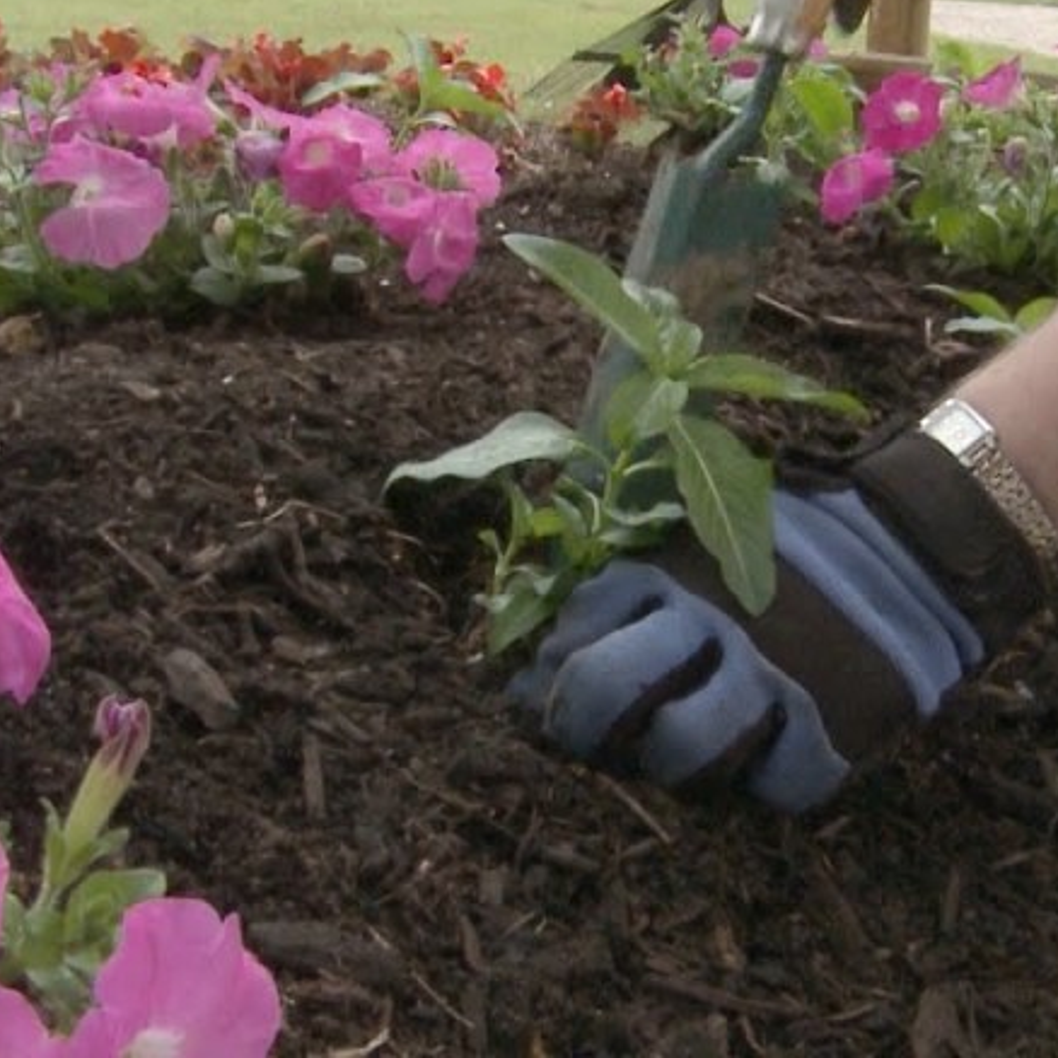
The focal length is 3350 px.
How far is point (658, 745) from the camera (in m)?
1.247
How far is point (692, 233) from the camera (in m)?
1.380
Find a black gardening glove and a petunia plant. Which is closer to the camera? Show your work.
Black gardening glove: at (803, 655), depth ≈ 124.1 cm
Petunia plant: at (204, 177), depth ≈ 167.7 cm
Depths: 124.1 < 167.7
Closer: black gardening glove
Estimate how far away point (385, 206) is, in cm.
162.7
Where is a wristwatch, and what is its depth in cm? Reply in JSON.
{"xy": [996, 477], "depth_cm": 124.5}
